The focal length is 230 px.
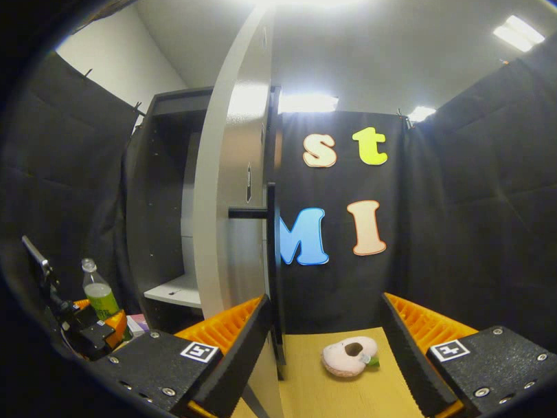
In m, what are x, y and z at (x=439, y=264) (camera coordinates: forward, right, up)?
(0.722, 0.645, -0.255)

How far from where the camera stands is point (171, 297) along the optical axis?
0.417 meters

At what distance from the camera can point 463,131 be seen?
0.580 meters

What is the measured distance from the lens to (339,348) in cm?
49.5

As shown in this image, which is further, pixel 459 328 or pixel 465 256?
pixel 465 256

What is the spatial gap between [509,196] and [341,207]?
72.5 cm

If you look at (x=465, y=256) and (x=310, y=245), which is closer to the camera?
(x=465, y=256)

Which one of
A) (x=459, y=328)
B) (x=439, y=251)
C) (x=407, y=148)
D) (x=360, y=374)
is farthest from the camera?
(x=407, y=148)

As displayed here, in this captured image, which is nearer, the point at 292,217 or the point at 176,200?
the point at 176,200

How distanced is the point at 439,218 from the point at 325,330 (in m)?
0.787

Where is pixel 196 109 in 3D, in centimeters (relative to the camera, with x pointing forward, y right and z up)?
(43.1, -19.0, 24.3)

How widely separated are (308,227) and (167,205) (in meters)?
0.651

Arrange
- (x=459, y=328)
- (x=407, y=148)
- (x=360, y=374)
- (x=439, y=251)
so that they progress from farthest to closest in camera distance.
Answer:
(x=407, y=148), (x=439, y=251), (x=360, y=374), (x=459, y=328)

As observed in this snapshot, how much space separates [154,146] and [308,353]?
2.671ft

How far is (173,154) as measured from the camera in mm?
555

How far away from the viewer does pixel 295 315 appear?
3.151 feet

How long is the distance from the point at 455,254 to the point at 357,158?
0.680m

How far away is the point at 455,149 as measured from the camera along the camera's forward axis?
0.644 metres

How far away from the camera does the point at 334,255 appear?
0.988 meters

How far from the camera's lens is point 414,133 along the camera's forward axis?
93.9cm

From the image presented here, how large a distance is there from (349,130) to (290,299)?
1.000m

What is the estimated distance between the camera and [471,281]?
0.533m

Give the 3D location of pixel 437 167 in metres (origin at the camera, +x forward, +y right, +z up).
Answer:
(0.768, 0.659, 0.210)
